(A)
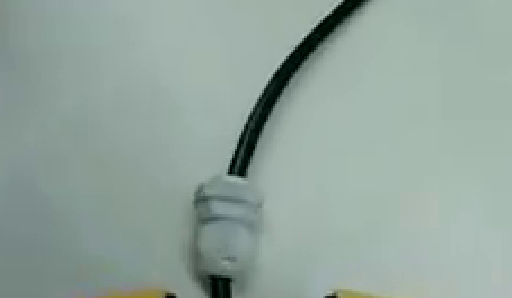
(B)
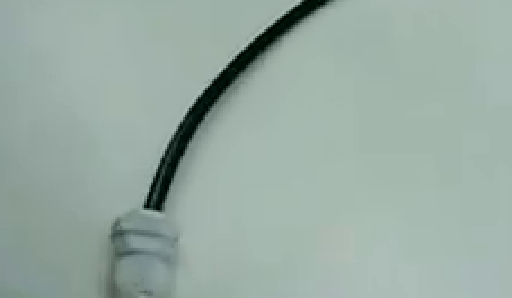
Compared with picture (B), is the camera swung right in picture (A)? no
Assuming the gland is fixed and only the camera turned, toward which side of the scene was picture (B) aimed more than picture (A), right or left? right
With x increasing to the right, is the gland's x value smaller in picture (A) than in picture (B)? no
